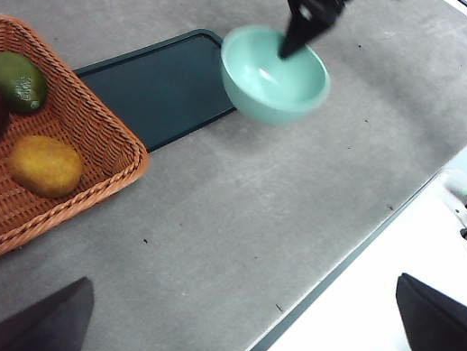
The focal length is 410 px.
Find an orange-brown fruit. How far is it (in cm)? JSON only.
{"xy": [43, 164], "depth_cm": 40.1}
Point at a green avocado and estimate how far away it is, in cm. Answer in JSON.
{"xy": [16, 82], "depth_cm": 44.8}
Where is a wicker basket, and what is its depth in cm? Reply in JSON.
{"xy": [104, 143], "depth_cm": 45.2}
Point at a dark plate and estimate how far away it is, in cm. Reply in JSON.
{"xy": [153, 89], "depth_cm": 56.8}
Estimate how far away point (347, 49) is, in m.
0.742
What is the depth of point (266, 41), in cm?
51.9
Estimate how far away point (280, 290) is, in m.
0.441
